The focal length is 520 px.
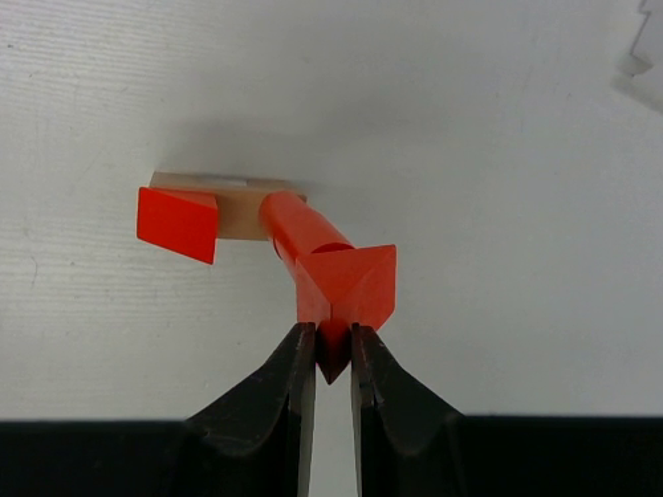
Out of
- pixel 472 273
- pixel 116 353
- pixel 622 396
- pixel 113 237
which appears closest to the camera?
pixel 113 237

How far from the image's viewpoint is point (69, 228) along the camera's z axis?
0.973 ft

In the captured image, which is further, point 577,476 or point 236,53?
point 236,53

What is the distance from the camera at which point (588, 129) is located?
368 millimetres

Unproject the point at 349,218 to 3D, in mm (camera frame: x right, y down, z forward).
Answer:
(12, -20, 340)

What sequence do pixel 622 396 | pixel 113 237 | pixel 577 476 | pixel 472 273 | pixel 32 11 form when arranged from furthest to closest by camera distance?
pixel 622 396
pixel 472 273
pixel 113 237
pixel 32 11
pixel 577 476

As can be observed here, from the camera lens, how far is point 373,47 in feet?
1.024

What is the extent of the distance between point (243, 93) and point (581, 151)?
0.241 metres

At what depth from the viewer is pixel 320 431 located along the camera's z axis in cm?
38.4

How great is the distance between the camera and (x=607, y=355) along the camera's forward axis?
17.36 inches

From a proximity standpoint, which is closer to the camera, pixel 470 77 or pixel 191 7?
pixel 191 7

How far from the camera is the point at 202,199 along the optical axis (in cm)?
23.8

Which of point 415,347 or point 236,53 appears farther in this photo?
point 415,347

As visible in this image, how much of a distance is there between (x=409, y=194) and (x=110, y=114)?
186mm

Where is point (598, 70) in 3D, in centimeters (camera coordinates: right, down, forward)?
(18.2, -12.1, 35.7)

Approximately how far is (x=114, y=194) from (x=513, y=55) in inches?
10.28

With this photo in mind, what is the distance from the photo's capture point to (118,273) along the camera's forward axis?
12.26 inches

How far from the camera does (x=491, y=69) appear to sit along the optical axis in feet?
1.102

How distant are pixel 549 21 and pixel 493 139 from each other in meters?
0.081

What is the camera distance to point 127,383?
0.333m

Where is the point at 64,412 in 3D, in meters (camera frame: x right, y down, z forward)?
(-0.170, 0.105, 0.328)

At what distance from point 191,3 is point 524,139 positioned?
0.227 m

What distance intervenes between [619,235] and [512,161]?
121 mm
